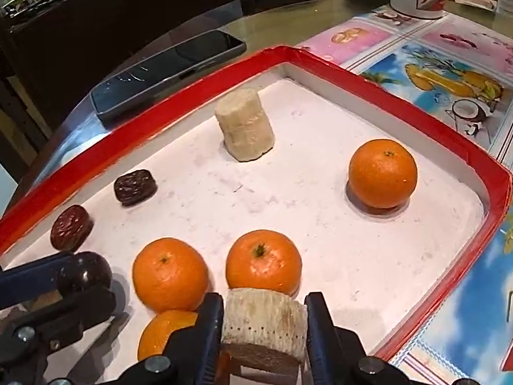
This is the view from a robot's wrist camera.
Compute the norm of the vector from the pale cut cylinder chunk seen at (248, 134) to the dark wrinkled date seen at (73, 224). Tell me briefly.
About 12.1 cm, straight-line.
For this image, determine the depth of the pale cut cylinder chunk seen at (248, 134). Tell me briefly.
Maybe 19.2 cm.
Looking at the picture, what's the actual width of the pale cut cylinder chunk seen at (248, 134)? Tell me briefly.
Looks like 2.8 cm.
